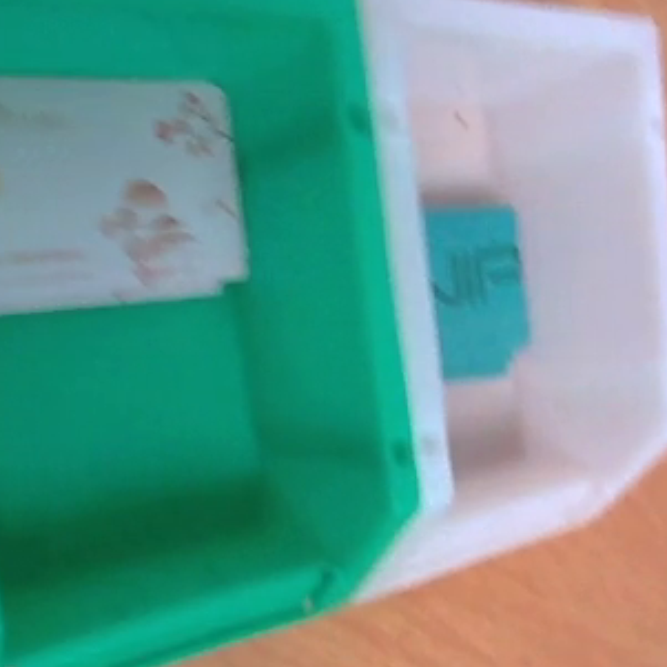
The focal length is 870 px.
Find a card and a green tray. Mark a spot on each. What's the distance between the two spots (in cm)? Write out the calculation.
Card: pixel (80, 191), depth ≈ 24.3 cm
Green tray: pixel (169, 501), depth ≈ 28.0 cm
Gap in the image plane ≈ 9.2 cm
Depth gap = 28.0 − 24.3 = 3.7 cm
Total distance = √(gap in the image plane² + depth gap²) = √(9.2² + 3.7²) = 9.9 cm
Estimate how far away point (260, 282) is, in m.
0.276
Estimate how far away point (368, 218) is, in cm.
22.8
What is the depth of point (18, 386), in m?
0.252
